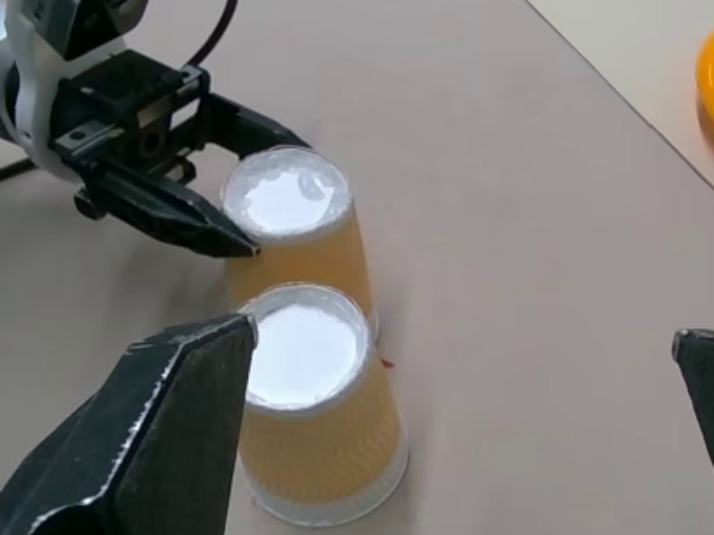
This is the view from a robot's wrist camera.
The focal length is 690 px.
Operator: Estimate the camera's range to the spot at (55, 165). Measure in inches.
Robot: 12.8 inches, roughly.
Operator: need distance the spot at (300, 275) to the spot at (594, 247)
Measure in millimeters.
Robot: Straight line: 170 millimeters.
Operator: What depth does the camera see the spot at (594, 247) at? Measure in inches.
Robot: Looks like 14.2 inches.
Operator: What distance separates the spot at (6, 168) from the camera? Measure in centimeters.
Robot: It's roughly 42.9 centimeters from the lens.
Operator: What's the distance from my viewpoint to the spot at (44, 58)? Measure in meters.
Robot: Around 0.297 meters.
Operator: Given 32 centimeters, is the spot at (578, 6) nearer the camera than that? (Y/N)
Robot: N
